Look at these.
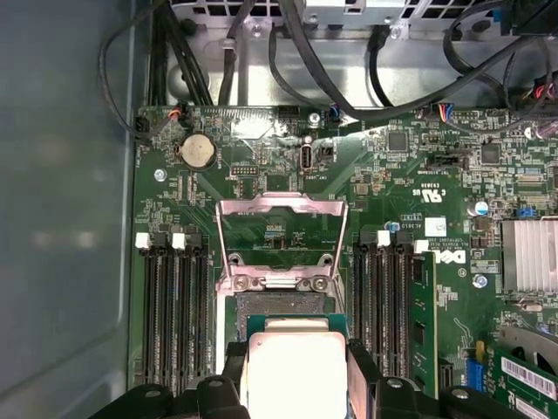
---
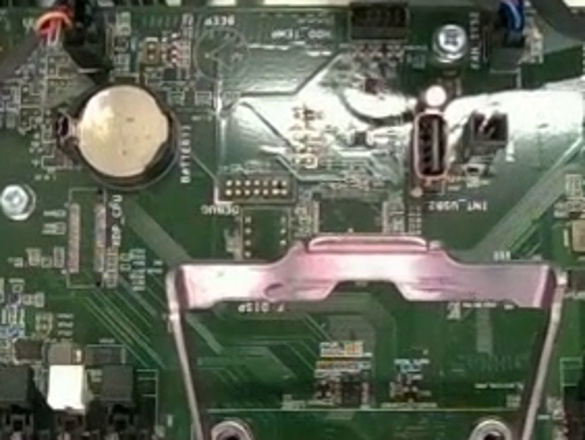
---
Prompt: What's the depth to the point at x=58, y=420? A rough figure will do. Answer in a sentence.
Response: From where the picture was taken, the point at x=58, y=420 is about 17 cm away.

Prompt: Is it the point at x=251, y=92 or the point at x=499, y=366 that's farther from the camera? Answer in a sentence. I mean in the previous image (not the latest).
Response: Between the point at x=251, y=92 and the point at x=499, y=366, the object deeper in the scene is the point at x=251, y=92.

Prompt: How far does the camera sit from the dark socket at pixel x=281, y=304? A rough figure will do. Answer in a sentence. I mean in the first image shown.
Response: The camera is separated from the dark socket at pixel x=281, y=304 by 20 cm.

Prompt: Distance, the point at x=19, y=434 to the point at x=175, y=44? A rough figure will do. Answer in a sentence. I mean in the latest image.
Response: In the real scene, the point at x=19, y=434 and the point at x=175, y=44 are separated by 9 cm, point to point.

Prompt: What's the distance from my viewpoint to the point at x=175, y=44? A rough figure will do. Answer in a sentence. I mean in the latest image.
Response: The estimated depth of the point at x=175, y=44 from the camera is 19 cm.

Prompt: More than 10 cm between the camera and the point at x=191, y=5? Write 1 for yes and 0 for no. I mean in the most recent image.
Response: 1

